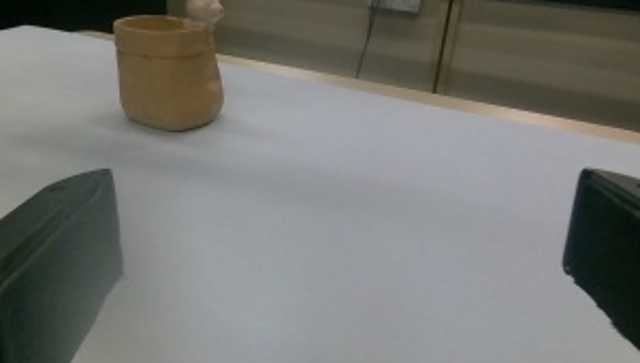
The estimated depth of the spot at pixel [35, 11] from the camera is 1050 millimetres.
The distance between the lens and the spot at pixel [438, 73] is 1493 millimetres.
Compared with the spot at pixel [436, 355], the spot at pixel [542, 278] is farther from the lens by 47 millimetres.
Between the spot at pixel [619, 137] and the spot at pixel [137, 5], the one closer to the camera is the spot at pixel [619, 137].
